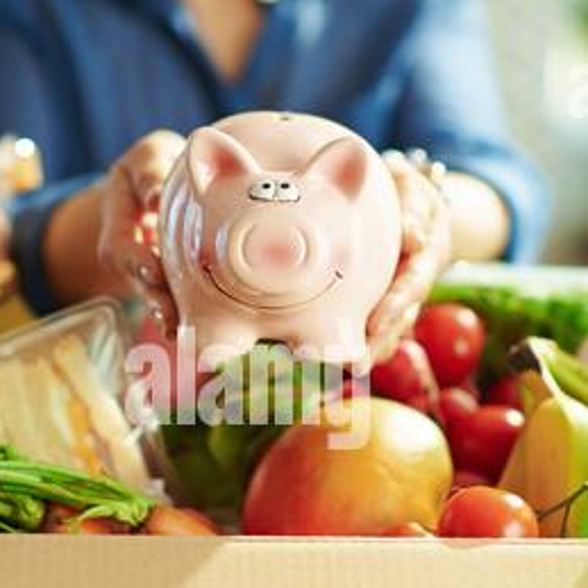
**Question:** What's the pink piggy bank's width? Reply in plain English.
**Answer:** I'd estimate 0.114 m.

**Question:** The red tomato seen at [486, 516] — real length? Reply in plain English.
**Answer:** Around 0.046 m, longest side.

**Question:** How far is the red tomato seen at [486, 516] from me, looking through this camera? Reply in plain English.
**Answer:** Close to 1.042 m.

